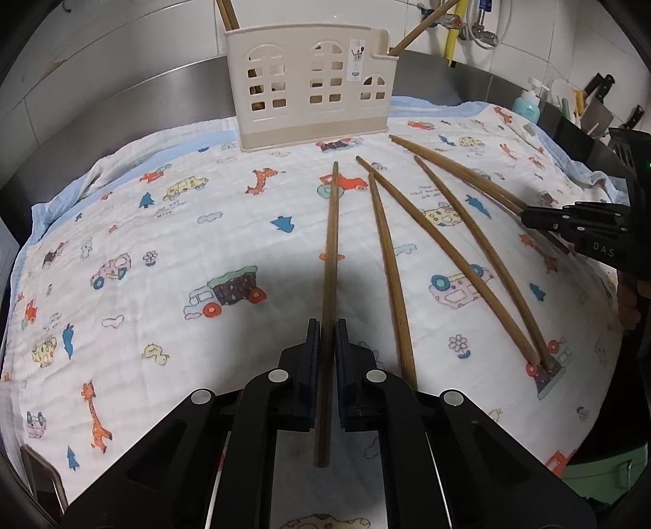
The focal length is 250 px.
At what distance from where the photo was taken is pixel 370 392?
0.075 m

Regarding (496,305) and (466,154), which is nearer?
(496,305)

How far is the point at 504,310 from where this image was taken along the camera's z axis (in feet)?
0.448

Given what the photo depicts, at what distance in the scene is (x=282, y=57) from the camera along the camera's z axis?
17.7 cm

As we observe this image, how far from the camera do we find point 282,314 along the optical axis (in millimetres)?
138

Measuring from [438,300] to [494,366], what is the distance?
5.7cm

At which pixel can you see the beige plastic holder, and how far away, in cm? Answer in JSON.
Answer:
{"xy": [311, 88], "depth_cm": 21.6}

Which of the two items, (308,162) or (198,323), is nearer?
(198,323)

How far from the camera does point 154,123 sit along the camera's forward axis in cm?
24.3

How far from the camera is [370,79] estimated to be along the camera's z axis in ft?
0.746

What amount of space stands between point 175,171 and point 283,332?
231 millimetres

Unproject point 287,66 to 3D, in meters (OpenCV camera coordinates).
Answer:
(-0.040, -0.193, 0.188)

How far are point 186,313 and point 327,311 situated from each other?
0.285ft

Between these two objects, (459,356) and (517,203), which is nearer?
(459,356)

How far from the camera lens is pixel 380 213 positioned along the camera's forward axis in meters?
0.187

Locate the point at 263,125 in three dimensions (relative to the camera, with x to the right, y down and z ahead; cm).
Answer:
(-7.0, -14.8, 23.5)

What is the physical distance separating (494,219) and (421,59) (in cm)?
38.0

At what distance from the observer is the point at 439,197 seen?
0.682 ft
